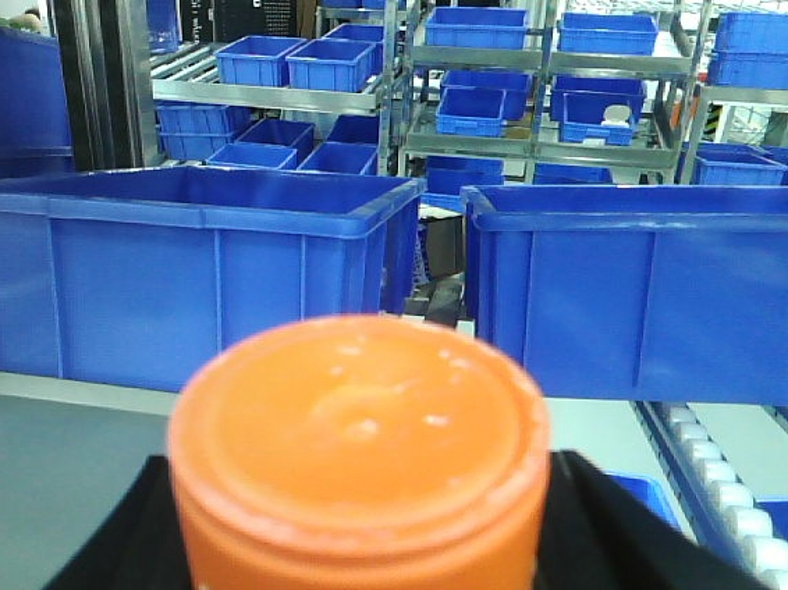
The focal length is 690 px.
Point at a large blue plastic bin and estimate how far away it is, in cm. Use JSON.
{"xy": [649, 292], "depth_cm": 60.0}
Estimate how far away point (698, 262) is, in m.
0.589
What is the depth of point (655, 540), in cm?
9.0
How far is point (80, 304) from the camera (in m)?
0.548
